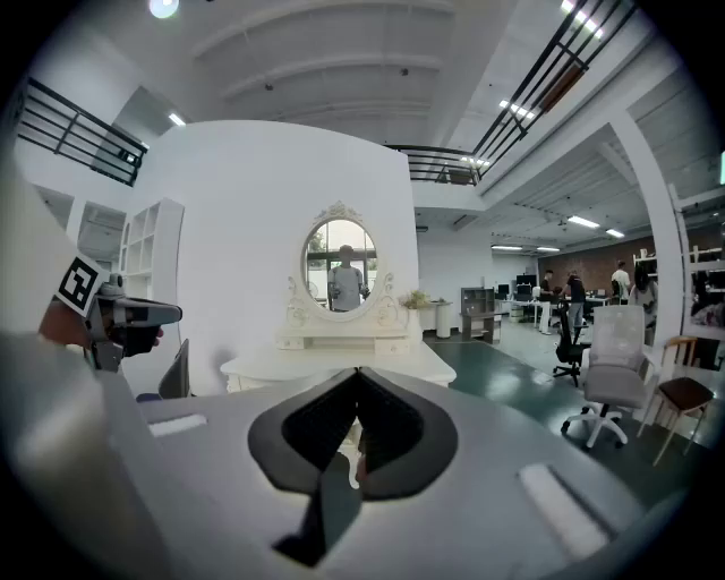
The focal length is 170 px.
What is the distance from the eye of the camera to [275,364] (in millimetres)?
688

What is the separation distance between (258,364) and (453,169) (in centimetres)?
400.2

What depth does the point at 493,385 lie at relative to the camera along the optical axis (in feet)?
4.602

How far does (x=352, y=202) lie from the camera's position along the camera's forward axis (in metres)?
1.005

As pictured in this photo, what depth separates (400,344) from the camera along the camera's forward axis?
0.783 m

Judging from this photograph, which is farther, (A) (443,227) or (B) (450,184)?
(A) (443,227)

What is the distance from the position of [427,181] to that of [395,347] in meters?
2.914

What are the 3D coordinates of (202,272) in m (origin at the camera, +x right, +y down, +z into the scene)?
(-1.071, -0.093, 0.924)

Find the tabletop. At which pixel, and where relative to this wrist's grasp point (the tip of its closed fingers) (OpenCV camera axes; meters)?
(330, 364), offset (-0.122, 0.290, 0.603)

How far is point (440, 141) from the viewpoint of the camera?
322.1 cm

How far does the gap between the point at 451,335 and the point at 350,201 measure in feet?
12.107

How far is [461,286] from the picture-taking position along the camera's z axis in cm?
362.4

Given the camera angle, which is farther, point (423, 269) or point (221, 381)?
point (423, 269)

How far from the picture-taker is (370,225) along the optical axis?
986 millimetres

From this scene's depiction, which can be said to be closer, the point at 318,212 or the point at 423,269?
the point at 318,212

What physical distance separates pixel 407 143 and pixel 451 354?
4.683 m

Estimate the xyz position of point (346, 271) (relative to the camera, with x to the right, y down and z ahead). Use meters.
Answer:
(-0.084, -0.091, 1.048)

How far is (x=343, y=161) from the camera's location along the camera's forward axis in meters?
1.023
